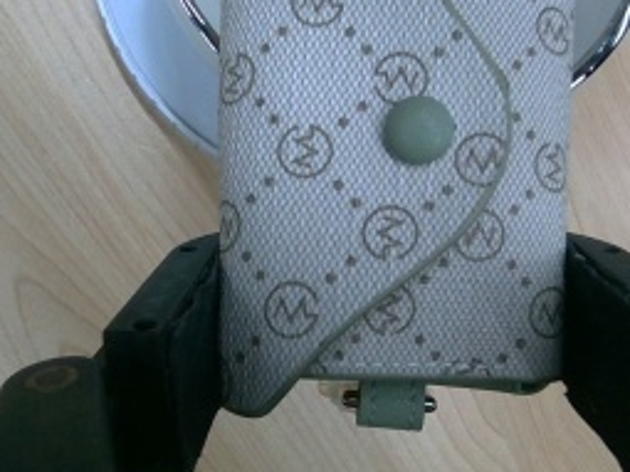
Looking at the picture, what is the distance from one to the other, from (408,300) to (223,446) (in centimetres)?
15.9

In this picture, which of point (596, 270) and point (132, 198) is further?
point (132, 198)

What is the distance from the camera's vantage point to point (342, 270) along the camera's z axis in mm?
79

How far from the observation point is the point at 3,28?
0.183 metres

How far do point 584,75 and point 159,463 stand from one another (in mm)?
124

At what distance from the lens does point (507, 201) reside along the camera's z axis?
7.8cm

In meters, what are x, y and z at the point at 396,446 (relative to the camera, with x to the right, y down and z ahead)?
(0.036, 0.091, 0.231)

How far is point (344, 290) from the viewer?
3.10 inches

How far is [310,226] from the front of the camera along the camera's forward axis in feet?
0.258

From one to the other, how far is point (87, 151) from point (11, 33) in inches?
1.76

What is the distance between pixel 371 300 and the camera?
7.9cm

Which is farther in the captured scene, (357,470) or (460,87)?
(357,470)

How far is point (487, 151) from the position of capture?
0.253ft

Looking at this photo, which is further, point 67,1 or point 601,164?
point 601,164

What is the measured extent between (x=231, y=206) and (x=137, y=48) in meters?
0.125

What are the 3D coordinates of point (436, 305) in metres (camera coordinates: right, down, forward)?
(0.018, 0.010, 0.079)

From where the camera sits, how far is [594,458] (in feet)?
0.847

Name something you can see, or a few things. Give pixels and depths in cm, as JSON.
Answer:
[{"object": "chrome-rimmed white dish", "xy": [147, 55], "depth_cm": 18.2}, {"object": "small key pouch", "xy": [394, 174], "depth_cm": 7.8}, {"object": "snap button", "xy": [418, 134], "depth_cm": 7.6}]
